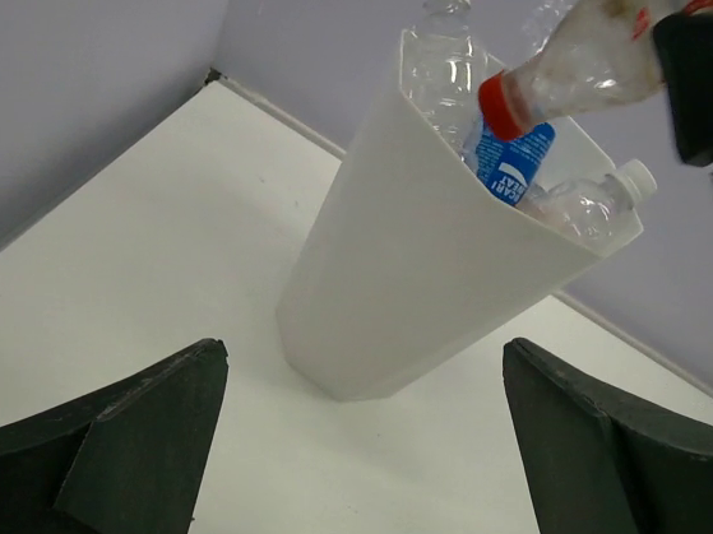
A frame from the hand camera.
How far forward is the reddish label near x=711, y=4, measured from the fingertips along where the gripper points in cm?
Approximately 15.5 centimetres.
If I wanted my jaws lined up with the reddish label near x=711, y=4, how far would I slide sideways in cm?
15.1 centimetres to the right.
